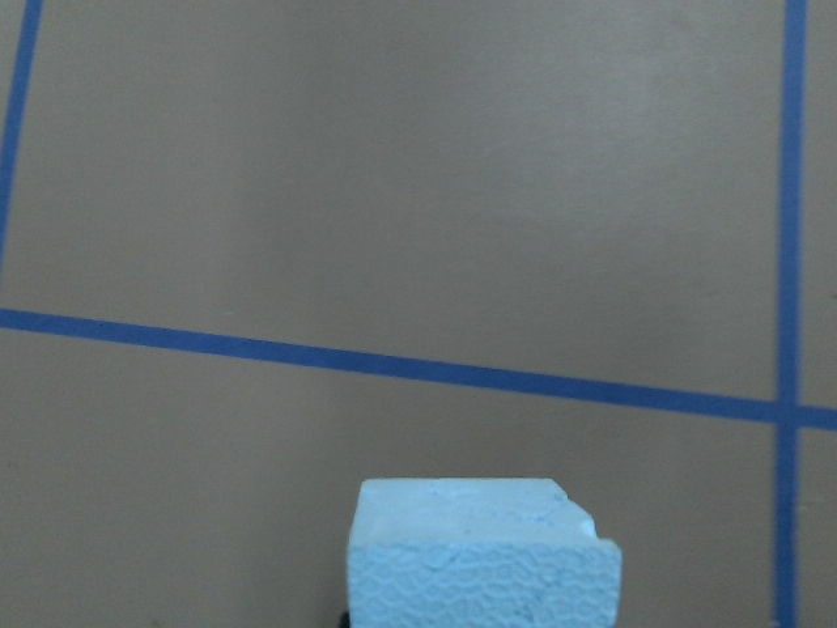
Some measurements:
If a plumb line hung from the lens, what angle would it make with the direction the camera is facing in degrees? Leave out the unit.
9
